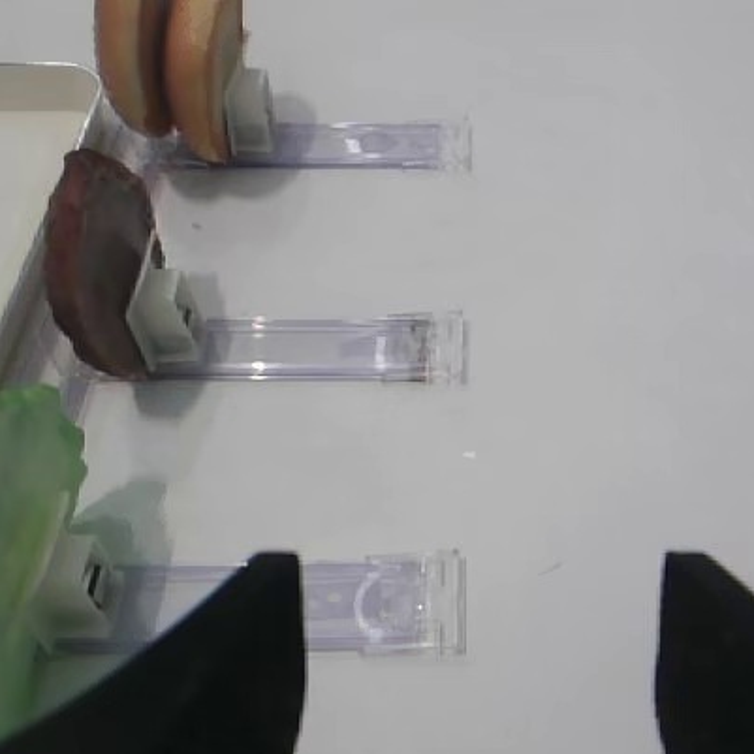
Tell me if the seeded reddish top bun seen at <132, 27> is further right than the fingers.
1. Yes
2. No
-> 2
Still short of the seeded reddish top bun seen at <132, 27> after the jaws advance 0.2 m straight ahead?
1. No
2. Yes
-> 2
